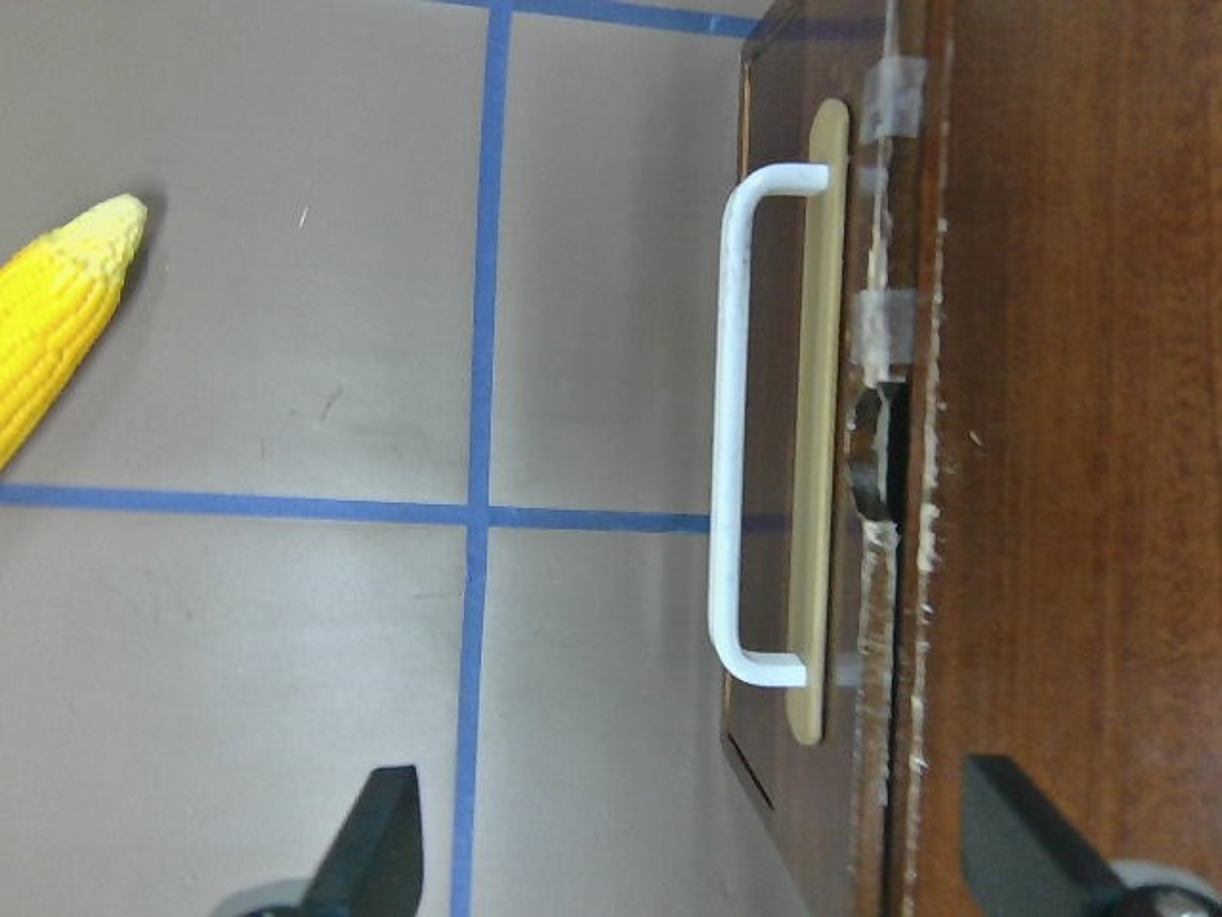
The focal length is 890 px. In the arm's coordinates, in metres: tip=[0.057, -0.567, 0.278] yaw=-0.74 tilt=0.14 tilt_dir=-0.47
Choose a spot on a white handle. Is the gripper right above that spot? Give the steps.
White handle: at (791, 180)
Going straight down, the gripper lands at: (570, 538)
Offset right in the image ≈ 0.059 m
Offset up in the image ≈ 0.134 m
Image right, in the arm's axes = (cos(yaw), sin(yaw)) = (cos(-0.74), sin(-0.74)) = (0.738, -0.674)
Image up, in the arm's axes = (-sin(yaw), cos(yaw)) = (0.674, 0.738)
Move = offset right × image right + offset up × image up = 0.059 × (0.738, -0.674) + 0.134 × (0.674, 0.738) = (0.134, 0.059) m
Goal = tip + move = (0.057, -0.567) + (0.134, 0.059) = (0.191, -0.508) m
Length of the move = √(0.134² + 0.059²) = 0.146 m
Lined up (within 0.02 m)? 0.146 ≥ 0.02, so no
